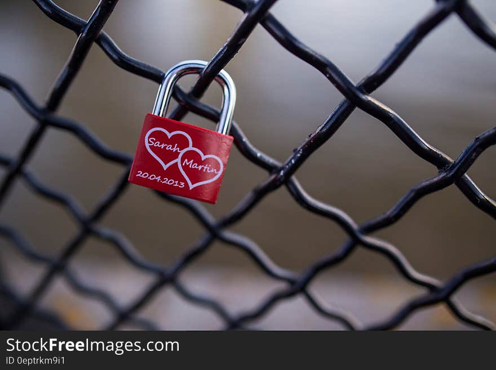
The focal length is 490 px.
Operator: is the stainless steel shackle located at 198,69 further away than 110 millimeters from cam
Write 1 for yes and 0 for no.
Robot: 1
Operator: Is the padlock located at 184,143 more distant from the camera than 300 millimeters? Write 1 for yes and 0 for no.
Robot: 0
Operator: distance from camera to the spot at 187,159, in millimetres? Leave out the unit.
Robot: 218
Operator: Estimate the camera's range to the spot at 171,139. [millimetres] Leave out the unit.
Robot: 217
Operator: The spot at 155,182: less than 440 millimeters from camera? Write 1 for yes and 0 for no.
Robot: 1
